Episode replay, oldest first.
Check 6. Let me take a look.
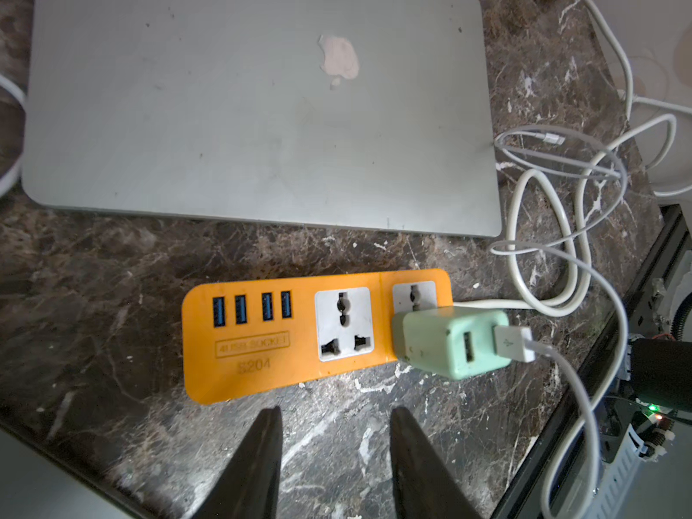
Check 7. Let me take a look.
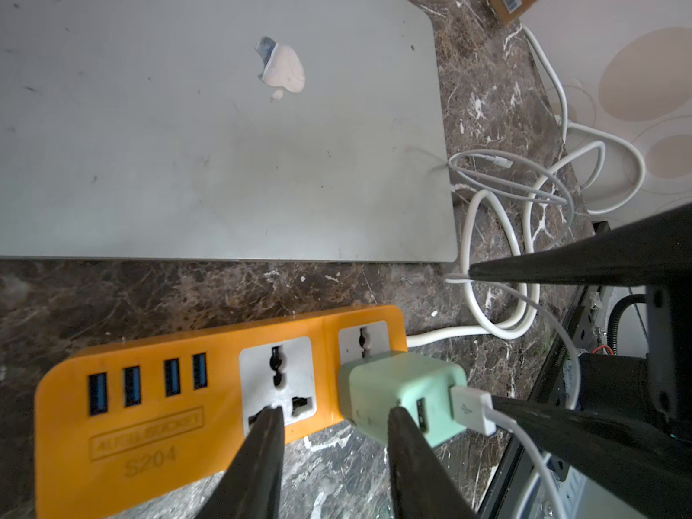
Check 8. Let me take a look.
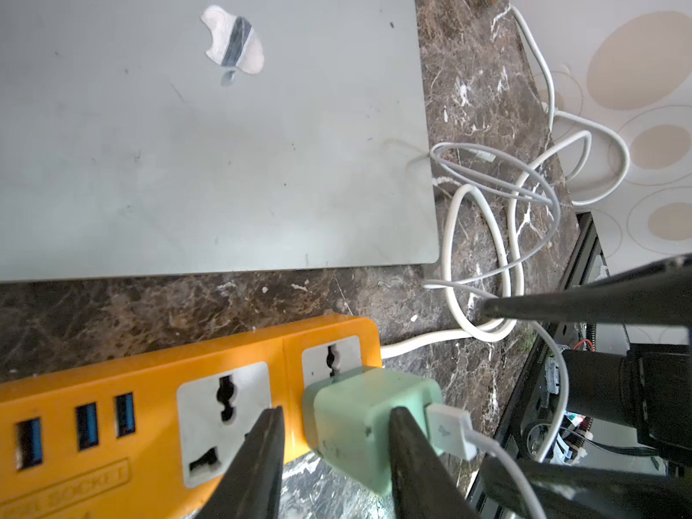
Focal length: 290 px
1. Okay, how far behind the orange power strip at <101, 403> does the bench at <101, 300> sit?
2.5 centimeters
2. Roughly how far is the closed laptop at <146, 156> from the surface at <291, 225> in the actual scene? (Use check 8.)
6.8 centimeters
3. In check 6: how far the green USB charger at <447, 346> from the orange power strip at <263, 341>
8.4 centimeters
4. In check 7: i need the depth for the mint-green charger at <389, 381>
11.6 centimeters
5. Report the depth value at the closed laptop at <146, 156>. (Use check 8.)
11.4 centimeters
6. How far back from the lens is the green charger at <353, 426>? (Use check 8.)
9.7 centimeters
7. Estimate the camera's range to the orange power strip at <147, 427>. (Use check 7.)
9.8 centimeters
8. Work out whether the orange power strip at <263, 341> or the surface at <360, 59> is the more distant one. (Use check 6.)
the surface at <360, 59>
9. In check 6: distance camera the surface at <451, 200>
22.9 centimeters
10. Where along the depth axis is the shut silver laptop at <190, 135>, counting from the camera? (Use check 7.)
13.4 centimeters
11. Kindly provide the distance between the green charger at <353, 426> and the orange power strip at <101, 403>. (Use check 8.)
8.0 centimeters
